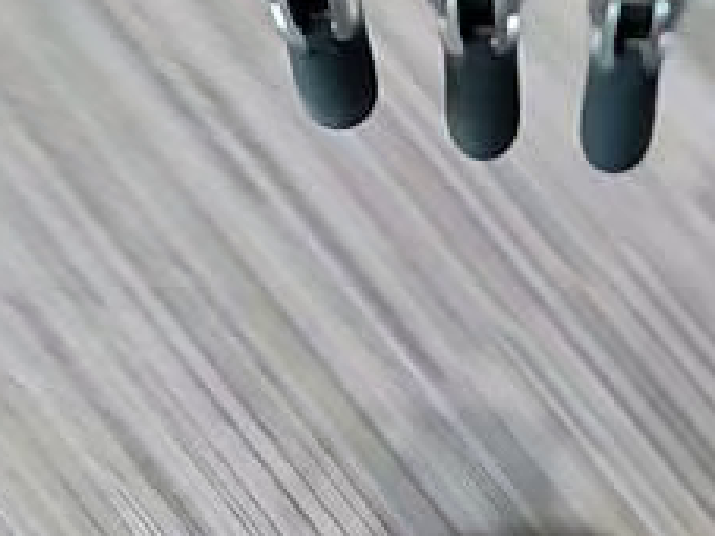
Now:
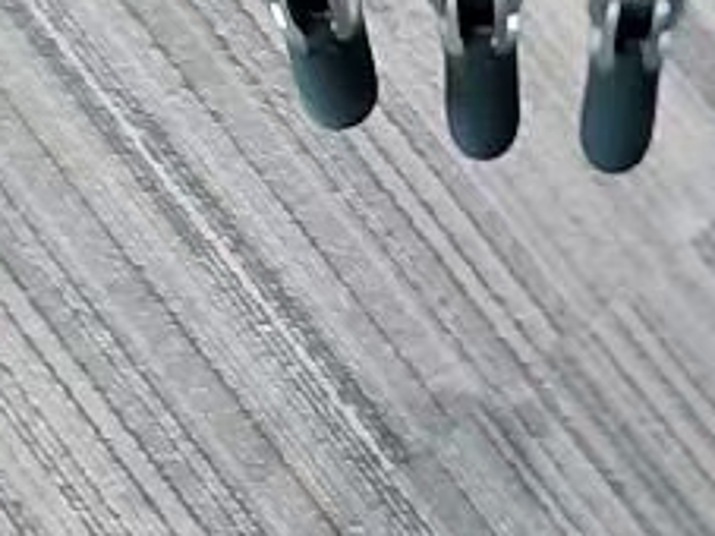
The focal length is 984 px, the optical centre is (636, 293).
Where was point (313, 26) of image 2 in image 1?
on the gripper
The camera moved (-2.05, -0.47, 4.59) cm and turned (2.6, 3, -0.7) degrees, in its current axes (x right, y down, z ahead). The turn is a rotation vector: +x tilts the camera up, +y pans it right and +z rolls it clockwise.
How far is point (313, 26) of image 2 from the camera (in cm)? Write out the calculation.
In image 1: it moves with the camera, so can't triangulate
Estimated depth: about 17.7 cm
